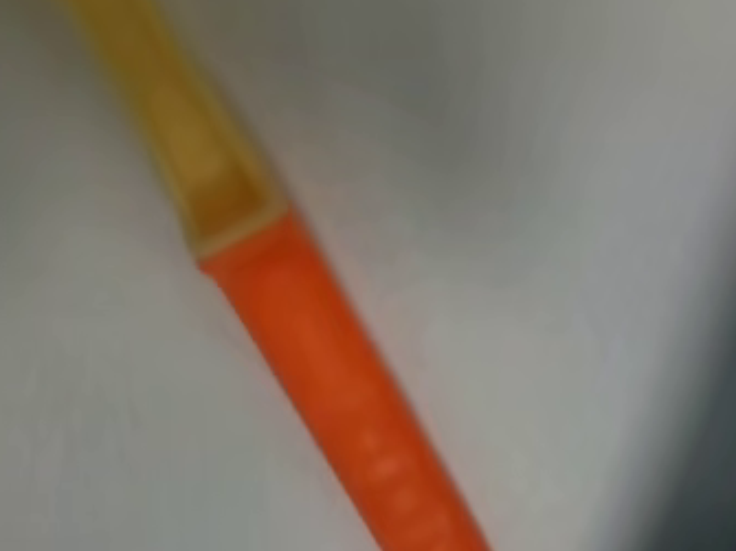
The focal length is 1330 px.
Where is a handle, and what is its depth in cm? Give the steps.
Location: (365, 448)
Edges: (328, 462), (410, 411)
Size in the image = √((410 - 328)² + (462 - 411)²) = 97 px
Actual size ≈ 1.4 cm
Distance from the camera = focal length · actual size / size in the image = 1330 · 1.4 / 97 = 19.2 cm
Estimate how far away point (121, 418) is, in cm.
19.7
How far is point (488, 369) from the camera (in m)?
0.20
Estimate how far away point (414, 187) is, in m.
0.19
